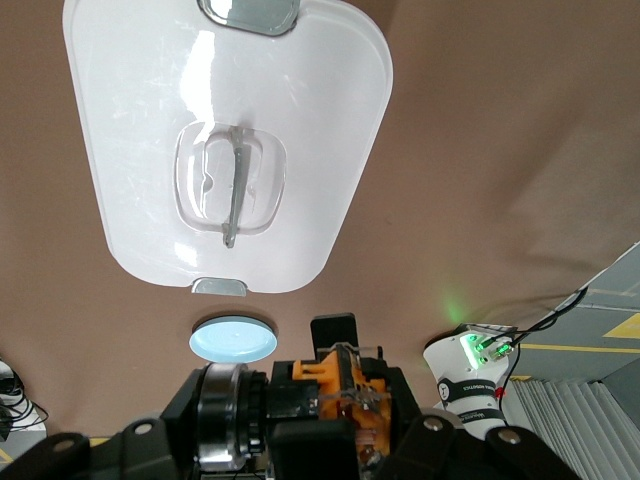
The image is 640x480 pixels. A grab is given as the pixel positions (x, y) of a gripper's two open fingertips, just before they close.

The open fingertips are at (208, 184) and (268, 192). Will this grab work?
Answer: Yes

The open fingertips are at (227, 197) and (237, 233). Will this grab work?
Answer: No

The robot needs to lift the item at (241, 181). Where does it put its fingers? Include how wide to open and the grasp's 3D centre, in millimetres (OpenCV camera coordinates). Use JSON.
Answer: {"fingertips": [[220, 191], [255, 196]], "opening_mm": 33, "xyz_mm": [-78, -44, 360]}

